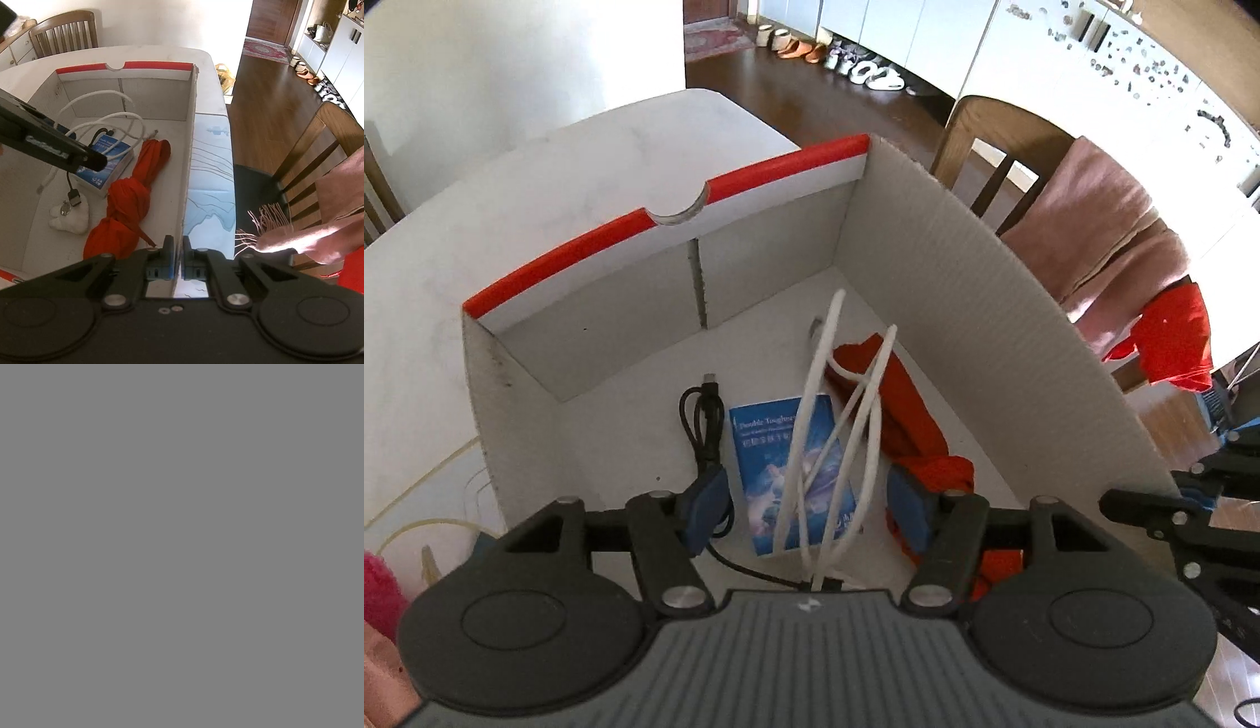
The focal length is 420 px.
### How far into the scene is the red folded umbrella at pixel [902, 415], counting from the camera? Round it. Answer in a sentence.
It's 0.20 m away.

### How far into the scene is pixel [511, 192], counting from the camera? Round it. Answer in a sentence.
It's 0.28 m away.

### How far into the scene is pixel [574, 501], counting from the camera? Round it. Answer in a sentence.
It's 0.09 m away.

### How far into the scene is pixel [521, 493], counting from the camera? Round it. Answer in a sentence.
It's 0.11 m away.

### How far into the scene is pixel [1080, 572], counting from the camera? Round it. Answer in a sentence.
It's 0.06 m away.

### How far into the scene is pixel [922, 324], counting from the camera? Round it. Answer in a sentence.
It's 0.23 m away.

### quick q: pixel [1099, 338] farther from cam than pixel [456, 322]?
yes

